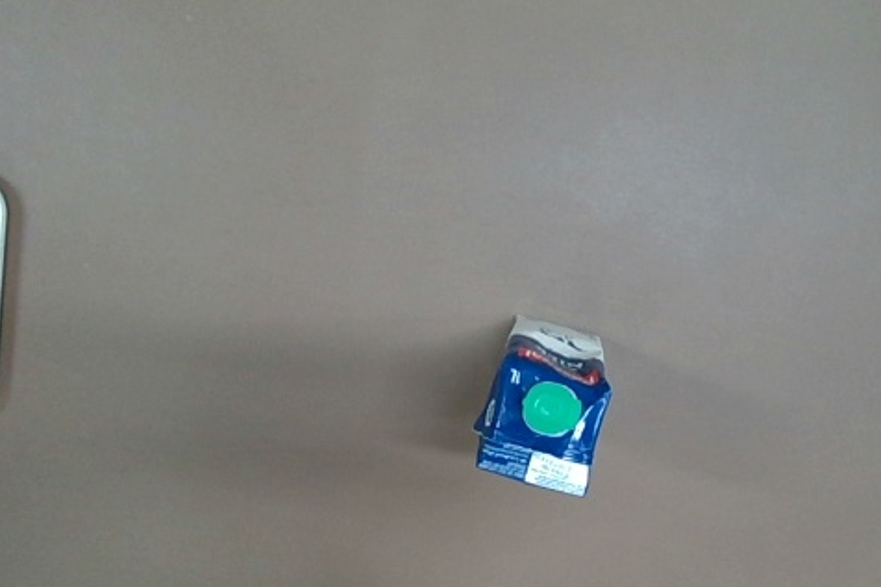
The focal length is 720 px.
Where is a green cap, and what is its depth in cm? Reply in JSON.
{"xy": [552, 412], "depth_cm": 43.5}
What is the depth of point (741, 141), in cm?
59.8
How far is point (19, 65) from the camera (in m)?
0.583
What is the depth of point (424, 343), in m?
0.629
